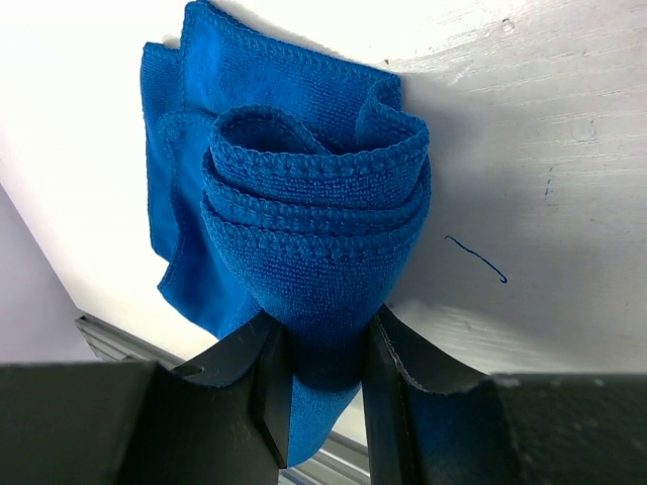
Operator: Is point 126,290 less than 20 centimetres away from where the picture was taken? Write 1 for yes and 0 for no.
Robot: 0
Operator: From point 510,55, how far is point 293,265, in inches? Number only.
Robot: 2.9
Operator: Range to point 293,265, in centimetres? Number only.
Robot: 9.6
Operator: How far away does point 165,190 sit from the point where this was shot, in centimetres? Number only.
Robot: 20.4
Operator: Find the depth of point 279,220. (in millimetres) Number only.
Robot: 91
